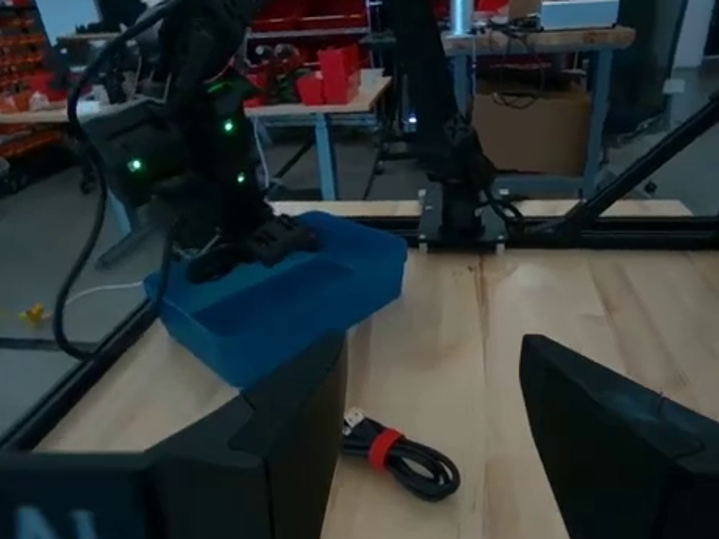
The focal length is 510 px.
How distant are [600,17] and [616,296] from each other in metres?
1.978

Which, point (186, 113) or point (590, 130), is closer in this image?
point (186, 113)

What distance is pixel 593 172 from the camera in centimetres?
219.4

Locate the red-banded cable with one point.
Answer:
(397, 456)

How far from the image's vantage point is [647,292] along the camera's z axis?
1.927 feet

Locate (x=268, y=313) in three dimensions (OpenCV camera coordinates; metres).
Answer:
(-0.109, 0.053, 0.620)

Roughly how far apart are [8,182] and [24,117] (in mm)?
1979

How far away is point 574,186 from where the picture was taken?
7.291 ft

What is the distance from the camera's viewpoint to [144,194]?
16.83 inches

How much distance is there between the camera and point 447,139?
634mm

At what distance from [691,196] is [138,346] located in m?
2.986

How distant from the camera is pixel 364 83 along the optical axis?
2.550 metres

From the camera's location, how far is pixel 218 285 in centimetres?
63.8

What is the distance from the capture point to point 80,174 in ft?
14.923

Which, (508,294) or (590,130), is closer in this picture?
(508,294)

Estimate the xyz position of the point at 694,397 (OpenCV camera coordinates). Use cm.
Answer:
(30.3, 11.6, 43.2)

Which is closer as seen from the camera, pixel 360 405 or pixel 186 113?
pixel 186 113

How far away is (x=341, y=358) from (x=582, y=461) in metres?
0.045
